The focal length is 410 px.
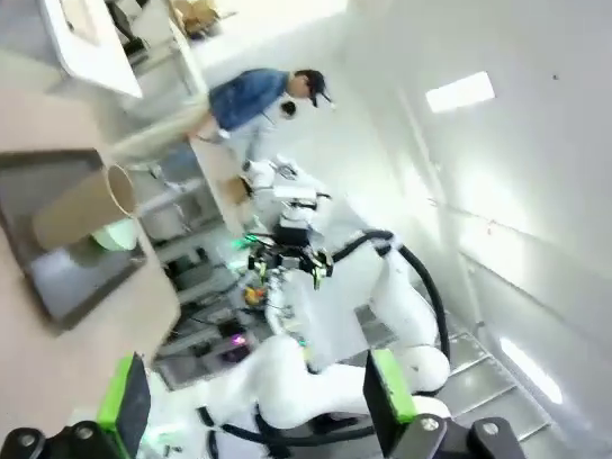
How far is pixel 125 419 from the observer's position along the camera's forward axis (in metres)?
0.106

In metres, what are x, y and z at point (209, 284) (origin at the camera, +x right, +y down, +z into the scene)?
(-0.573, 0.325, 2.374)

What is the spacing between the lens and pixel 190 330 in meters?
2.451

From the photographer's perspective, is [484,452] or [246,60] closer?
[484,452]

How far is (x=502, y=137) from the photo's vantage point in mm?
2534

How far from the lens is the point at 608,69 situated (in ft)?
4.506

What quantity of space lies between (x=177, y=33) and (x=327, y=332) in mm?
2784

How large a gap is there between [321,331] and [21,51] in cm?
265.2

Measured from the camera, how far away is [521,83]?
207.7cm

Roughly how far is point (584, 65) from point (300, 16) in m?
3.227

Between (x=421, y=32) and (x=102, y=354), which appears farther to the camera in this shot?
(x=421, y=32)

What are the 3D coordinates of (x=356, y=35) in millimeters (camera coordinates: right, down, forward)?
(573, -2158, 4185)

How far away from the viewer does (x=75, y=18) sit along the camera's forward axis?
0.993 m

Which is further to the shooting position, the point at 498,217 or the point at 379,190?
the point at 379,190

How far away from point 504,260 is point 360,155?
2233 mm

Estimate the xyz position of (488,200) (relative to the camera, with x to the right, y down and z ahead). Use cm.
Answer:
(146.8, -23.6, 305.7)

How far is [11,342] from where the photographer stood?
1.317ft

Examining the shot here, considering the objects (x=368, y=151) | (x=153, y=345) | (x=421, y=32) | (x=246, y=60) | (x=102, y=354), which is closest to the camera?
(x=102, y=354)

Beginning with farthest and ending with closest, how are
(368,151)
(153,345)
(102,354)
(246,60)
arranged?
(368,151)
(246,60)
(153,345)
(102,354)

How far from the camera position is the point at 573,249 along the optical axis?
217.8cm

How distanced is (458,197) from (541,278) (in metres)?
1.186

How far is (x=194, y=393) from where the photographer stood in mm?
843

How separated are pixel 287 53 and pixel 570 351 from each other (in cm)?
402.8
